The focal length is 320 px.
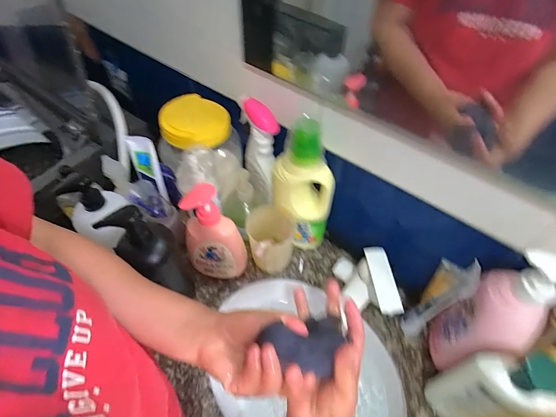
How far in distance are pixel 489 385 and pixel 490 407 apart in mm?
36

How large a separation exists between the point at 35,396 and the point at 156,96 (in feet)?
2.521

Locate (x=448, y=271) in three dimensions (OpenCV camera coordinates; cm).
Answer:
(26.6, 9.9, 49.7)

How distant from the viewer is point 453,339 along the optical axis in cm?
45.5

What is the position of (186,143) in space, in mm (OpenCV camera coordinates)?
(-155, -109, 532)

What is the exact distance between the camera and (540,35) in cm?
62.7

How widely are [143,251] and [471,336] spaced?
0.461 meters

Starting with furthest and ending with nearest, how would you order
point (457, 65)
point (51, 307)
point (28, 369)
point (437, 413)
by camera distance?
1. point (457, 65)
2. point (437, 413)
3. point (51, 307)
4. point (28, 369)

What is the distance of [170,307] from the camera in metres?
0.358

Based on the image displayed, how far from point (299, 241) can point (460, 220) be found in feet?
0.931

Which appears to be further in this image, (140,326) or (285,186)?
(285,186)

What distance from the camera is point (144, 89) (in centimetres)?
82.8

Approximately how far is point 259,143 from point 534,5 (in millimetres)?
621

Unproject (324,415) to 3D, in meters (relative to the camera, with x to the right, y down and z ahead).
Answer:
(0.048, 0.214, 0.321)

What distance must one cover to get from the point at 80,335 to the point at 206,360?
0.451ft

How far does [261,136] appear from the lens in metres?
0.559

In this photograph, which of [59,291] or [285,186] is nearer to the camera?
[59,291]

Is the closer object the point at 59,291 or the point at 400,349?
the point at 59,291

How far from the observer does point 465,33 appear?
2.162ft

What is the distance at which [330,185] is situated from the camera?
526 mm

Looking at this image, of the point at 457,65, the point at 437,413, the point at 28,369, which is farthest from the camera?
the point at 457,65

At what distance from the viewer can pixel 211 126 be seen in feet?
1.816

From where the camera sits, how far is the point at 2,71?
747mm
